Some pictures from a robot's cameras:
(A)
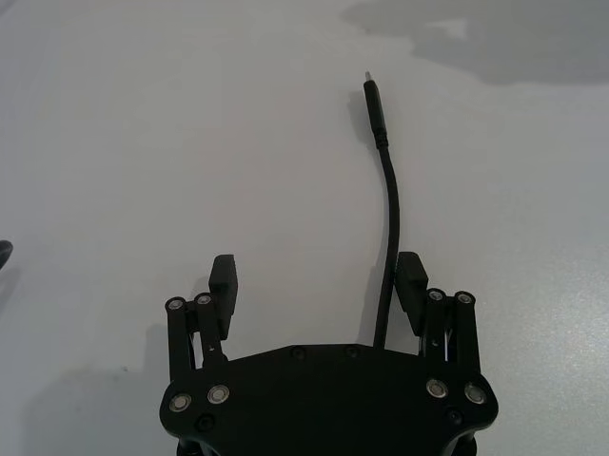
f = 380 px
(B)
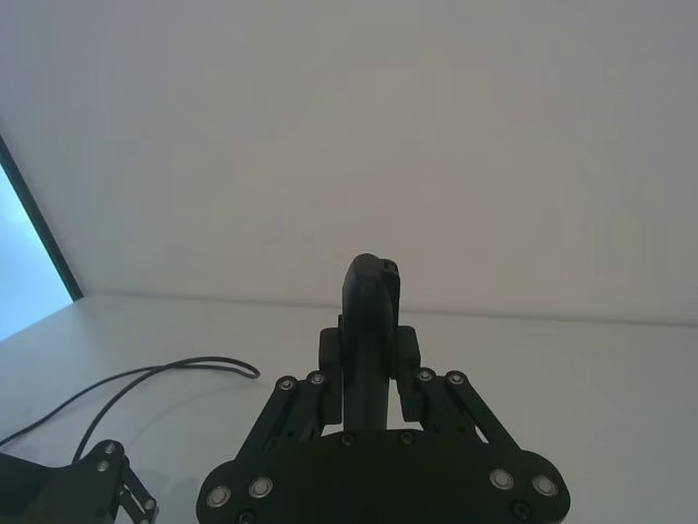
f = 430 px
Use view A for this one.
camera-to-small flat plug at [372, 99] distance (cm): 23.0
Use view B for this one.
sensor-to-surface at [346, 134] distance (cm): 51.2
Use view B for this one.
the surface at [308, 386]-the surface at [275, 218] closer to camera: surface at [308, 386]
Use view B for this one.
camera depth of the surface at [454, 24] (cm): 42.1
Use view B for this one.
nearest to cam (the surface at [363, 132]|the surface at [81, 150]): surface at [363, 132]
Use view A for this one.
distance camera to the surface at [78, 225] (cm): 20.4
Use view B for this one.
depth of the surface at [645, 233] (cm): 45.2
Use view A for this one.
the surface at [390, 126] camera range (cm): 23.7
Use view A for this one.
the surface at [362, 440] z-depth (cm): 9.4
